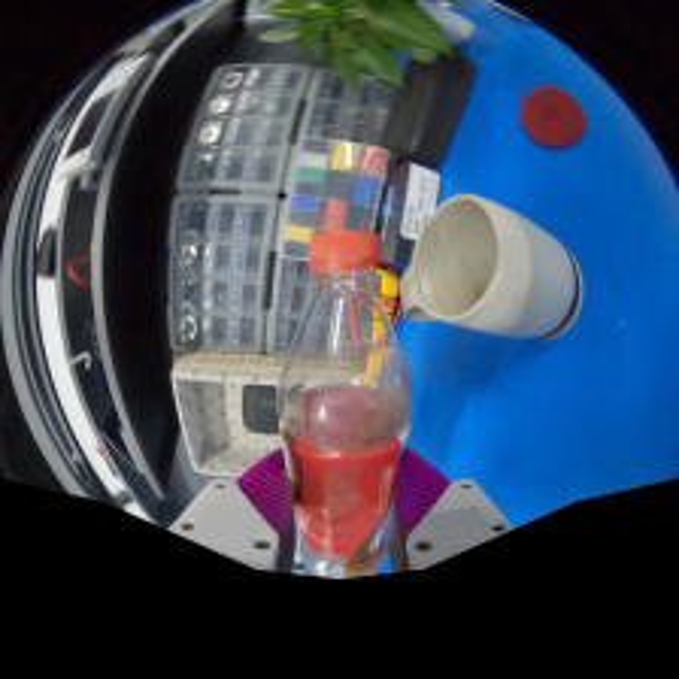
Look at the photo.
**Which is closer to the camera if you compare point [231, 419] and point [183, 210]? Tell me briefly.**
That's point [183, 210].

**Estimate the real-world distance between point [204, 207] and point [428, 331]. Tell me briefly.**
Estimated: 389 mm.

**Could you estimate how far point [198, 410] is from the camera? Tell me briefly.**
Around 456 mm.

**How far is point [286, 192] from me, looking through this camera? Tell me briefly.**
About 372 mm.

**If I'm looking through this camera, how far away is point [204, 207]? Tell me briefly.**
Roughly 344 mm.

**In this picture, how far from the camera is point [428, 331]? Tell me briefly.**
Somewhere near 336 mm.

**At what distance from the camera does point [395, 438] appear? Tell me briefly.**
I'd estimate 95 mm.

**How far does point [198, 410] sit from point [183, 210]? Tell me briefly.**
Roughly 371 mm.

